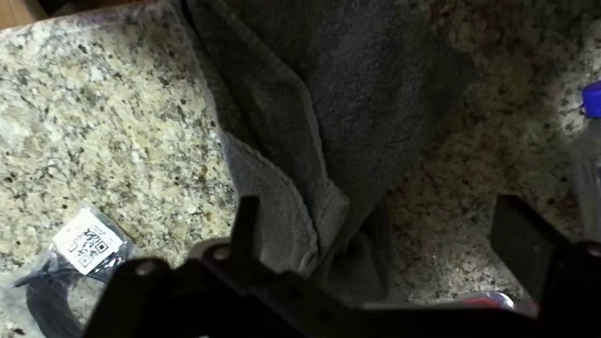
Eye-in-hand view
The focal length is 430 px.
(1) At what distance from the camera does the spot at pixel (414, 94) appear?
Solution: Approx. 32.9 centimetres.
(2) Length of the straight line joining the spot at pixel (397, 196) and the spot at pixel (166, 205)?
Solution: Approx. 23.5 centimetres.
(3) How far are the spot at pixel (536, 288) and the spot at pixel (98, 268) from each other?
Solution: Approx. 42.0 centimetres.
